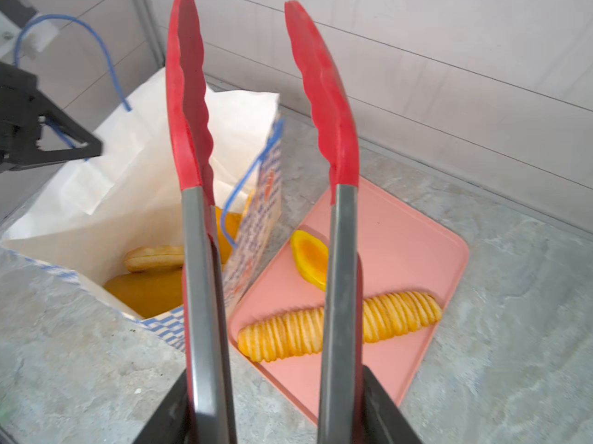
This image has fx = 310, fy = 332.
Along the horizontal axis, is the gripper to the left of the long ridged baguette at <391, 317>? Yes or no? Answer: Yes.
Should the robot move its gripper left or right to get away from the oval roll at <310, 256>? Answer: Left.
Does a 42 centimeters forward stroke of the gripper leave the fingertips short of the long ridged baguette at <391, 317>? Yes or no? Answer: No.
